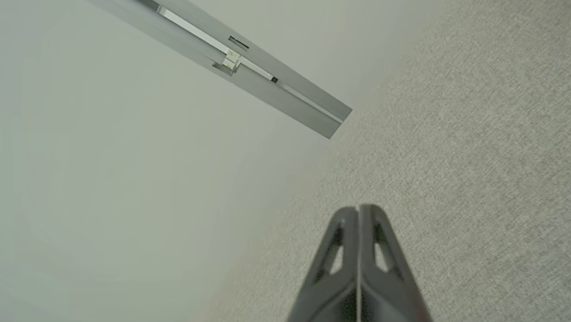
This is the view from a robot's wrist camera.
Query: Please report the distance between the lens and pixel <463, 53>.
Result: 11.9 inches.
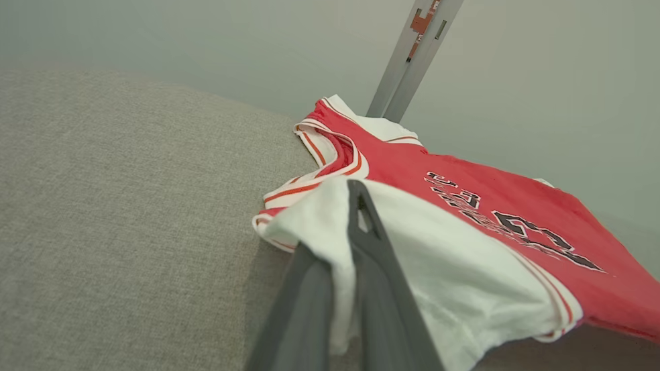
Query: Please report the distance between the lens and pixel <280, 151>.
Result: 12.2 inches.
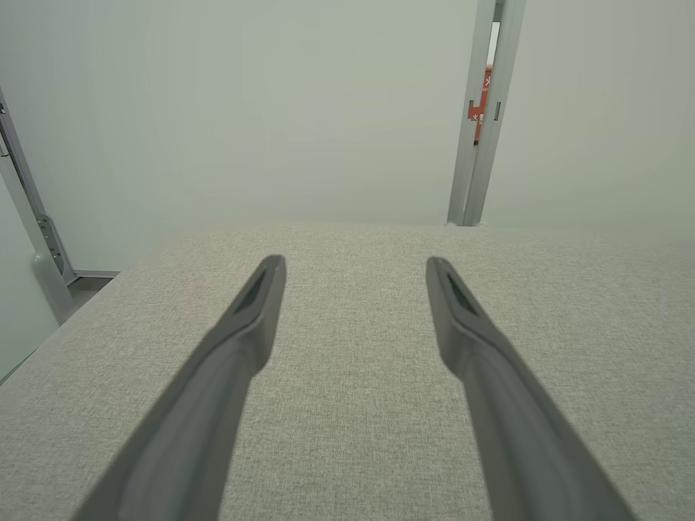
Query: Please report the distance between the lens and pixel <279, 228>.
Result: 19.1 inches.
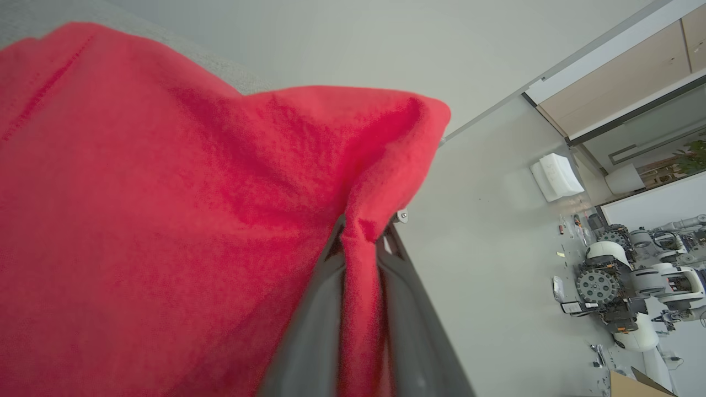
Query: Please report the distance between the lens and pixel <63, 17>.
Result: 7.1 inches.
